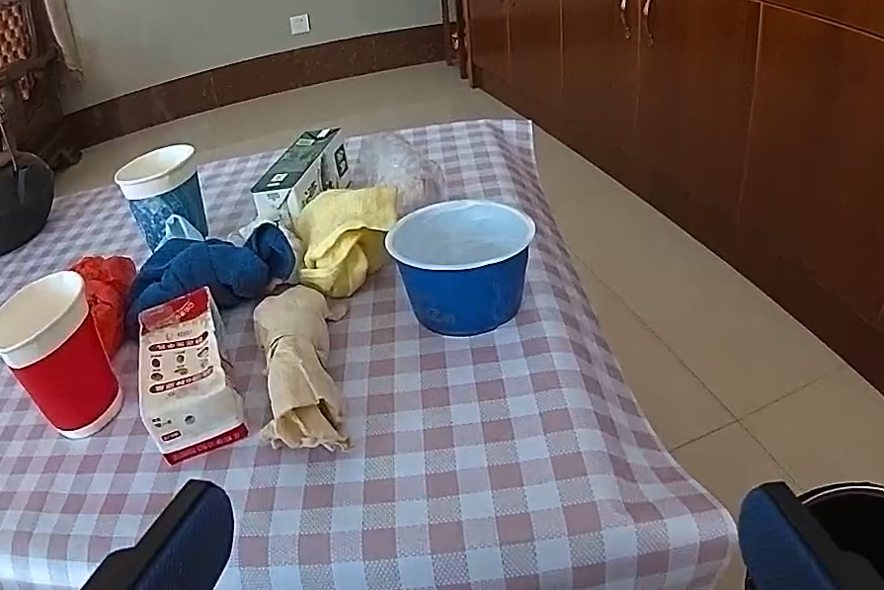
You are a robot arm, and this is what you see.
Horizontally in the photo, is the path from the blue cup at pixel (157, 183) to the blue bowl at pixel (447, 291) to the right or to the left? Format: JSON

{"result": "right"}

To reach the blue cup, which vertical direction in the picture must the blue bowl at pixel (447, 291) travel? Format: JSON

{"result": "up"}

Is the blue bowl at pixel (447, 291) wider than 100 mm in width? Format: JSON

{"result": false}

